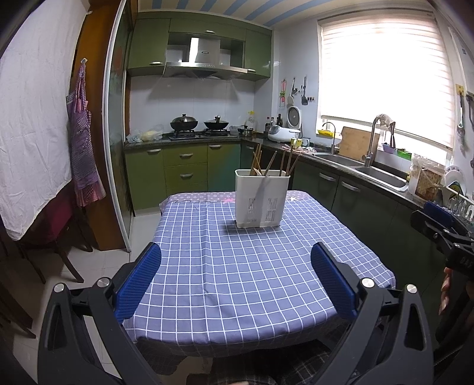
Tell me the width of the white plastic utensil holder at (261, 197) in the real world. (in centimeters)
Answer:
14.2 centimeters.
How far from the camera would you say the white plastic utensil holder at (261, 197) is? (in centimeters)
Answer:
48.7 centimeters.
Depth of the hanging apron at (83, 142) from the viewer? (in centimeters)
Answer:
83.9 centimeters.
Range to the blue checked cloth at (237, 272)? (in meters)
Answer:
0.363 meters.
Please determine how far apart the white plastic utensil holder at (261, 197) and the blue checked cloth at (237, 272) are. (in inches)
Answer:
8.3 inches.
